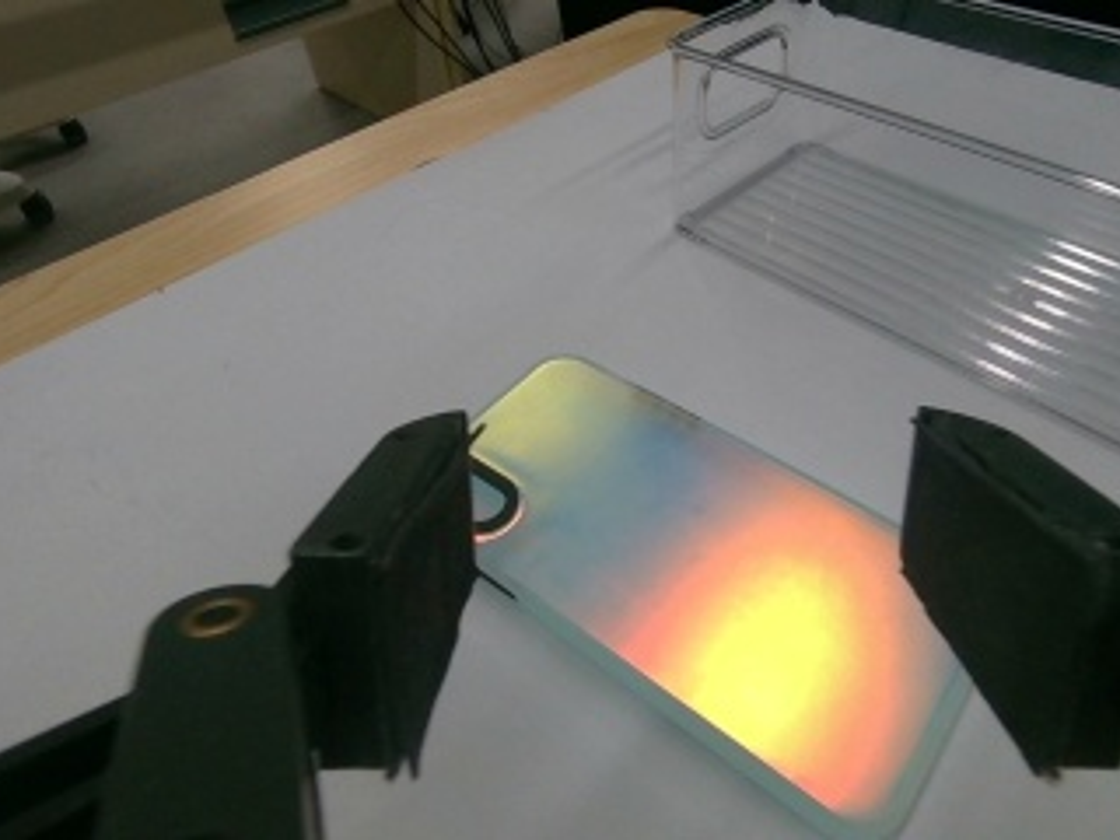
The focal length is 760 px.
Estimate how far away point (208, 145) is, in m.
1.736
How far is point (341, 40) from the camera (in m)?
1.714
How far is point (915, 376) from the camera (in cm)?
24.5
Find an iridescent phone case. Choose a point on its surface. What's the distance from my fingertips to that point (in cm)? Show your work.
Where the fingertips would meet: pixel (675, 470), depth ≈ 11.4 cm
Iridescent phone case: pixel (705, 568), depth ≈ 20.0 cm
Forward = object depth - fingertip depth = 20.0 - 11.4 = 8.6 cm
Right of the fingertips ≈ 1.5 cm
Down from the fingertips ≈ 3.2 cm
Distance = √(forward² + right² + down²) = √(8.6² + 1.5² + 3.2²) = 9.3 cm
